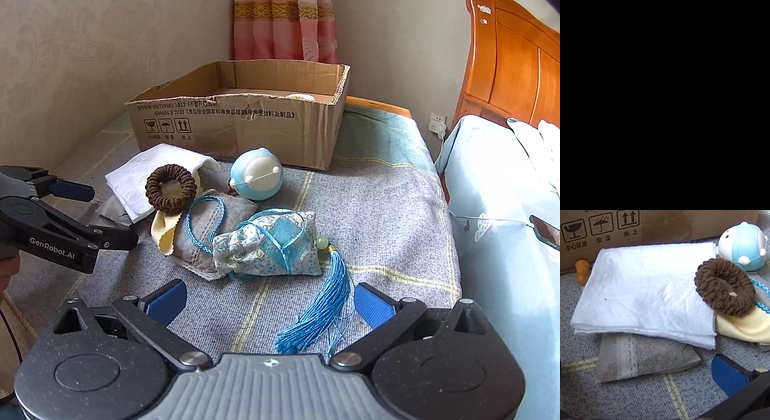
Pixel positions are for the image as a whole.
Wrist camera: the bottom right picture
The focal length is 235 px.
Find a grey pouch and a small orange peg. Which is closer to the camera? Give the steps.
Grey pouch: pixel (642, 360), depth ~ 13.9 cm
Small orange peg: pixel (582, 272), depth ~ 20.1 cm
Comparison: 13.9 < 20.1
Closer to the camera: grey pouch
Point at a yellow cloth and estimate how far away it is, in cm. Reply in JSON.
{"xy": [752, 327], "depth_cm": 14.5}
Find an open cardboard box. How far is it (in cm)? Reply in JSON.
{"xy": [639, 228], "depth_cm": 20.5}
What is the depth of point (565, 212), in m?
0.170
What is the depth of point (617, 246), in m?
0.212
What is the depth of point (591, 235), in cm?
19.5
